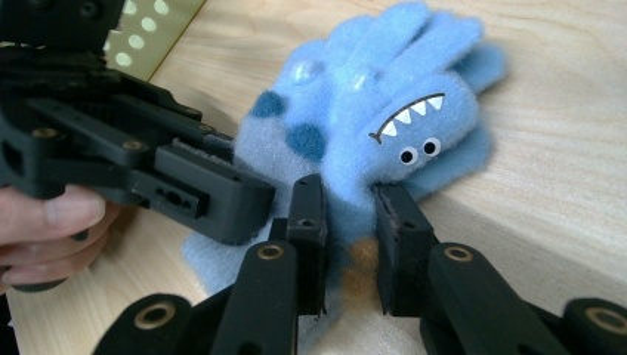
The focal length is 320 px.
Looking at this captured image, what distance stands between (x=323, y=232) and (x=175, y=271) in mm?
110

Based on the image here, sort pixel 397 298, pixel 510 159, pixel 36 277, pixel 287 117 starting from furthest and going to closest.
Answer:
1. pixel 36 277
2. pixel 287 117
3. pixel 510 159
4. pixel 397 298

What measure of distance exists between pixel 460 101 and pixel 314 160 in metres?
0.051

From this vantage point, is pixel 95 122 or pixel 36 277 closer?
pixel 95 122

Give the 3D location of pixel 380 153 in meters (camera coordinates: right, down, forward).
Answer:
(0.021, -0.007, 0.098)

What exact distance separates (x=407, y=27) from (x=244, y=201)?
81 millimetres

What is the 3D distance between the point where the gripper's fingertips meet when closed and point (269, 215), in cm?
2.5

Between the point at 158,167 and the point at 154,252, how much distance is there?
0.079 metres

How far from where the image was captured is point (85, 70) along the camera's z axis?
5.68 inches

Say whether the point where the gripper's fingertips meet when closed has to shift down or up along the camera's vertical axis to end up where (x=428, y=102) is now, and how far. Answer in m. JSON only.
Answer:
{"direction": "up", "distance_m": 0.028}

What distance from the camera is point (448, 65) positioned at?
3.99 inches

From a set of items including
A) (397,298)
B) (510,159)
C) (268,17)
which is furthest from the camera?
(268,17)

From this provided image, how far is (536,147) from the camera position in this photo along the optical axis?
9.6cm

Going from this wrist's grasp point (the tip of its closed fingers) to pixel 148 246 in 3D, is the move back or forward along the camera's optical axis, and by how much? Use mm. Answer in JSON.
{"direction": "forward", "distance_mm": 57}

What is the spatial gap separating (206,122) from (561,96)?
164 millimetres

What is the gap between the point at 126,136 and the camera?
0.355 ft

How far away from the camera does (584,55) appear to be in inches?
3.90

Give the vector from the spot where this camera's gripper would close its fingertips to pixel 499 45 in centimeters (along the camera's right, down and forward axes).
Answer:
(5.8, -5.4, 0.2)

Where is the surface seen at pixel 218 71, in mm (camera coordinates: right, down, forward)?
(-59, -66, 199)

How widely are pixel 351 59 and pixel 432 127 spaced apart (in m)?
0.042

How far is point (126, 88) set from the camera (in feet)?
0.517

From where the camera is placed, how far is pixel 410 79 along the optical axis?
103 millimetres

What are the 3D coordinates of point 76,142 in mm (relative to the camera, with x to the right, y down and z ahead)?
(-77, -11, 104)

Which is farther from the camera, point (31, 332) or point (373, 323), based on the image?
point (31, 332)

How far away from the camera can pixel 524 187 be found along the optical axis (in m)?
0.094

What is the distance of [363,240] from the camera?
0.087 m

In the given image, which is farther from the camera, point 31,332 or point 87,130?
point 31,332
